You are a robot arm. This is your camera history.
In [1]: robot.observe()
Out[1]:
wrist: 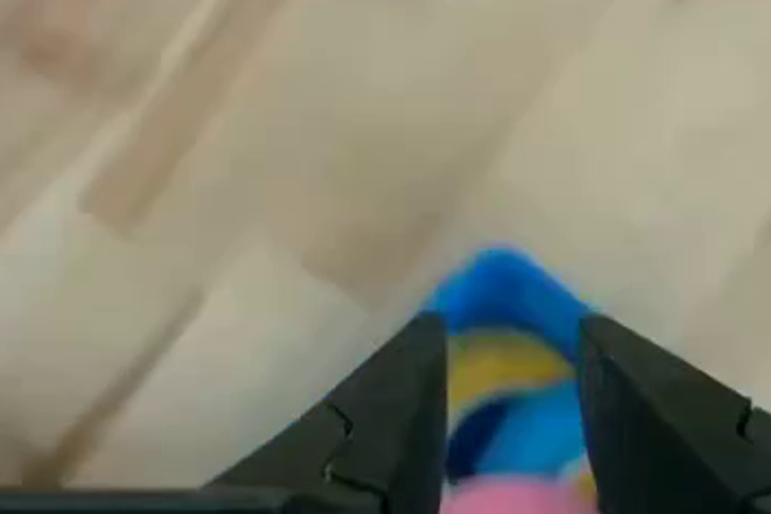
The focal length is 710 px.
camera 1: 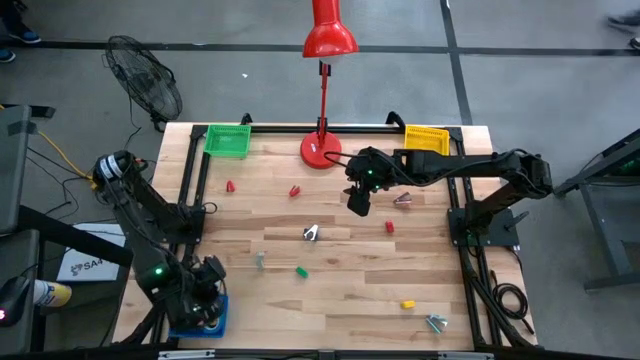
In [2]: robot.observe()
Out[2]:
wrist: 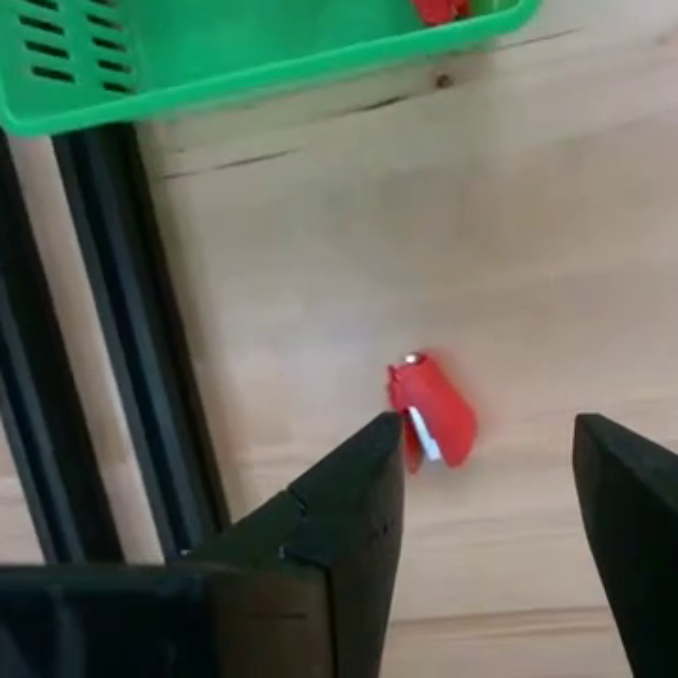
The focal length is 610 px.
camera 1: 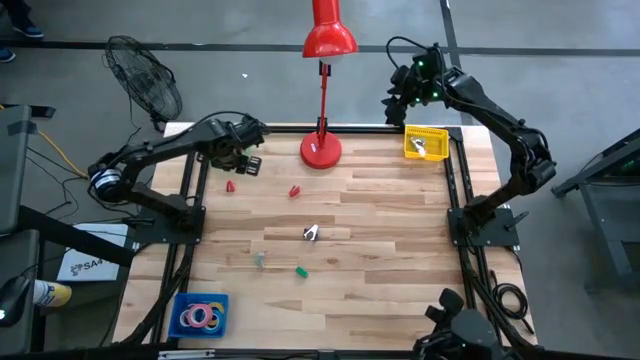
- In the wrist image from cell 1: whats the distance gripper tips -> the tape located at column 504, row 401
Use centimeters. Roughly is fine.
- approx 10 centimeters
